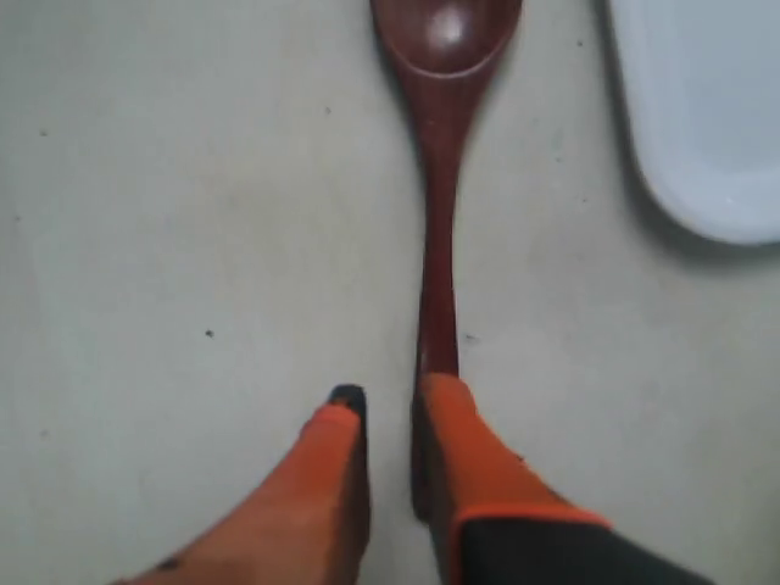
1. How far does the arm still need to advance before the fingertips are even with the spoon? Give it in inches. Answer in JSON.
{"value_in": 3.0}
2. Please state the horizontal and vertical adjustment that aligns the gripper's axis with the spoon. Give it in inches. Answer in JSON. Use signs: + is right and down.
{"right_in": 0.6, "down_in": -2.9}
